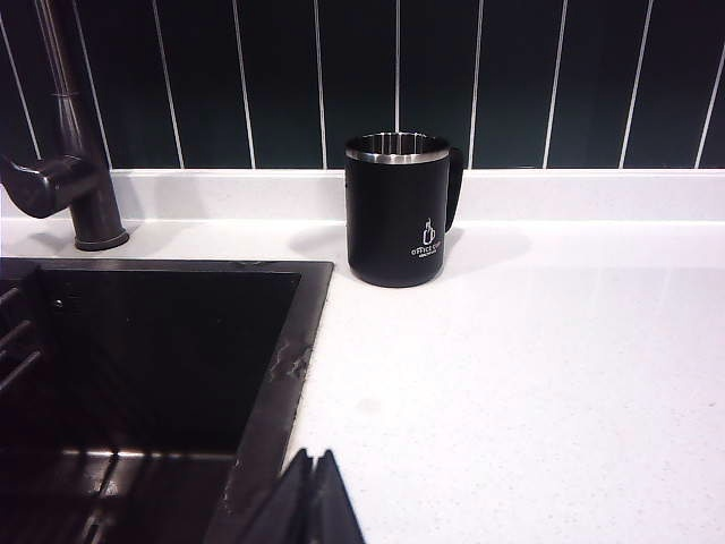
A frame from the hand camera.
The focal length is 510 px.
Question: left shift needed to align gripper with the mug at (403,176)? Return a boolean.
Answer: False

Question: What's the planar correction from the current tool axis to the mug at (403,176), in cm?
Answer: Right 2.8 centimetres, down 5.6 centimetres.

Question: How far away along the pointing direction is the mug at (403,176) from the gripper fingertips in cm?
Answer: Roughly 29.4 centimetres.

